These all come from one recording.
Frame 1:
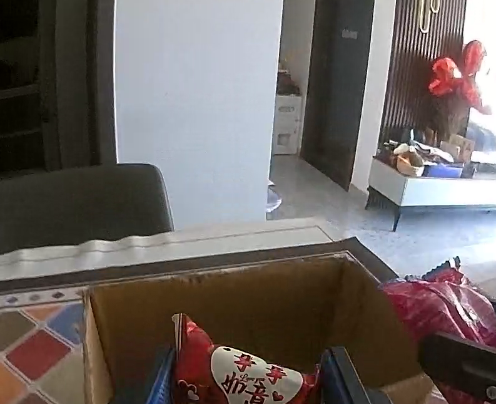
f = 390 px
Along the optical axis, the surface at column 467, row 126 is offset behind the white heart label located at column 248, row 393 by 2.48 meters.
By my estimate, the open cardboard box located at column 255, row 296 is 0.32 meters from the camera.
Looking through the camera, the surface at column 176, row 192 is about 1.47 meters away.
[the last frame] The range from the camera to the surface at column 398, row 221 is 2.49 meters.
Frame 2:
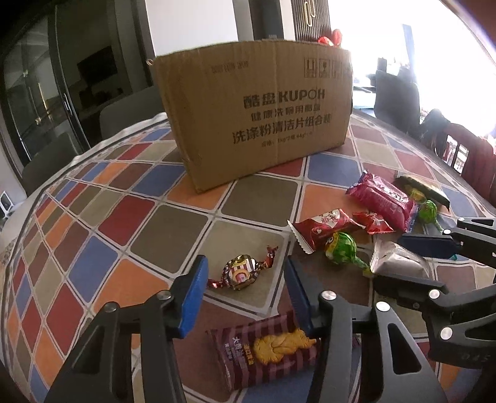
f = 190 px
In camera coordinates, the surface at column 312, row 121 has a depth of 0.20 meters.
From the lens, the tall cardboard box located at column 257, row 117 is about 0.17 meters away.
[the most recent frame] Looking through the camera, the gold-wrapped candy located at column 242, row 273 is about 0.12 meters away.
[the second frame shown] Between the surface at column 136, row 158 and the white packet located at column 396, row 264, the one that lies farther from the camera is the surface at column 136, row 158.
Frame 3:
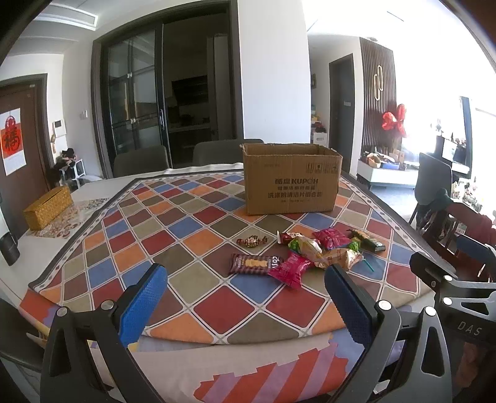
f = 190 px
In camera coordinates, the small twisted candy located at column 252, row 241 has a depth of 0.36 meters.
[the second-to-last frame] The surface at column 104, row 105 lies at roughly 2.09 meters from the camera.
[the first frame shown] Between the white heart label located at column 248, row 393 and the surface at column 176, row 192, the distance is 1.40 meters.
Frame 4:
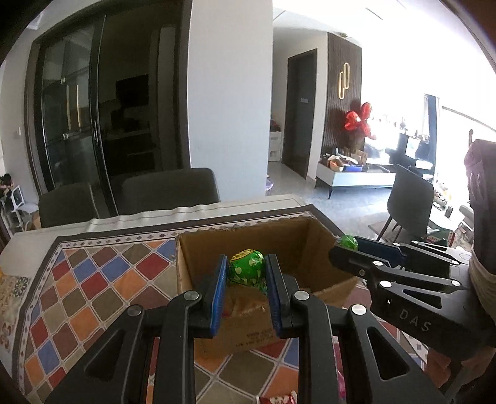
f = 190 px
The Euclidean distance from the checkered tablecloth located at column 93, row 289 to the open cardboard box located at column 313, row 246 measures 0.49 meters.
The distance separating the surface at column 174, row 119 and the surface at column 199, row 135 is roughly 0.25 meters.
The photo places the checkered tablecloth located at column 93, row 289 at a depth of 0.31 meters.
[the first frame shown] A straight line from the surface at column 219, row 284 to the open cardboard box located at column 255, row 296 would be 0.04 meters long.
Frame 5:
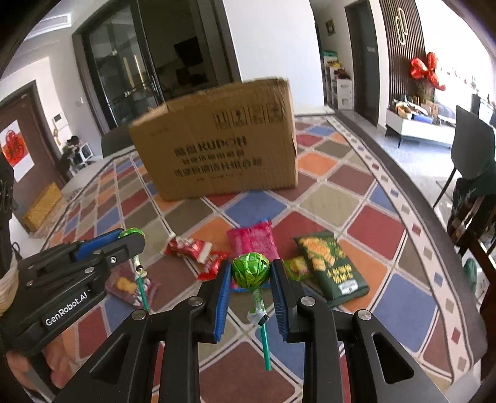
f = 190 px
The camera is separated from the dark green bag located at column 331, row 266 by 0.16 meters.
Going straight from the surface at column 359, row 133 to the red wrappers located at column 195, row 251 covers 0.45 meters.
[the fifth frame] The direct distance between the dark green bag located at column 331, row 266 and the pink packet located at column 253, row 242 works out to 0.09 meters.
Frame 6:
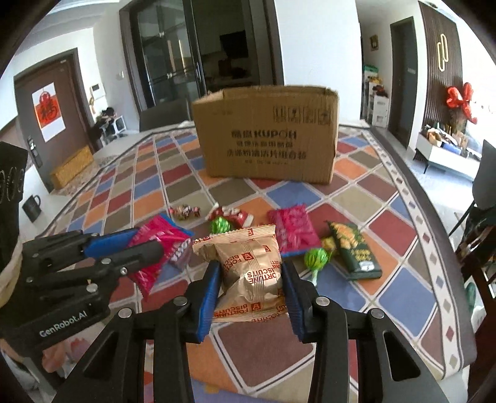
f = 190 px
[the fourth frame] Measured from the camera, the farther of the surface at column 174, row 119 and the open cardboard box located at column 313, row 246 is the surface at column 174, row 119.
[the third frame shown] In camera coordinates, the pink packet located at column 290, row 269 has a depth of 0.28 meters.
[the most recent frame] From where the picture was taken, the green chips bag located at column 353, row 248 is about 0.19 meters away.
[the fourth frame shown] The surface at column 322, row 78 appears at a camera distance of 1.93 meters.
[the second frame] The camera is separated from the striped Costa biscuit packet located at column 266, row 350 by 0.09 meters.
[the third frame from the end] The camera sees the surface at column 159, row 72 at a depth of 1.05 meters.
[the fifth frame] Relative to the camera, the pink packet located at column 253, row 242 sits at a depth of 0.20 meters.
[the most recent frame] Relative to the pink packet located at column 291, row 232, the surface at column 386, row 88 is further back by 1.99 meters.
